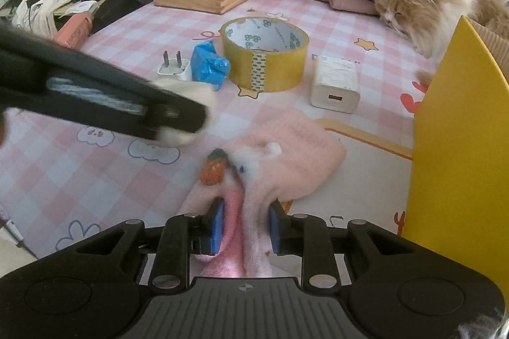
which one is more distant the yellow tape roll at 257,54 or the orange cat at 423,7 the orange cat
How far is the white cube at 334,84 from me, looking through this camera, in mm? about 214 mm
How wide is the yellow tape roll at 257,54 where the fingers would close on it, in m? about 0.075 m
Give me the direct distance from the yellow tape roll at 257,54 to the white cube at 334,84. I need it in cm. about 7.0 cm
